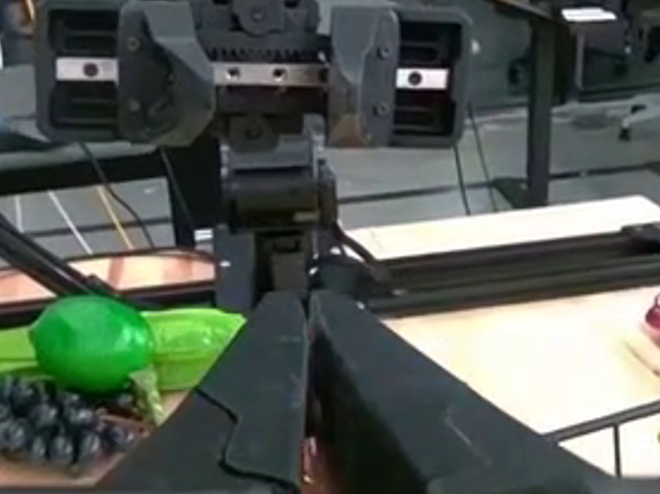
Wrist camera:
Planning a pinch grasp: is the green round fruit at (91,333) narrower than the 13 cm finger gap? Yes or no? yes
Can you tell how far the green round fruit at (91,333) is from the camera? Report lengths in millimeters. Its depth is about 517 mm.
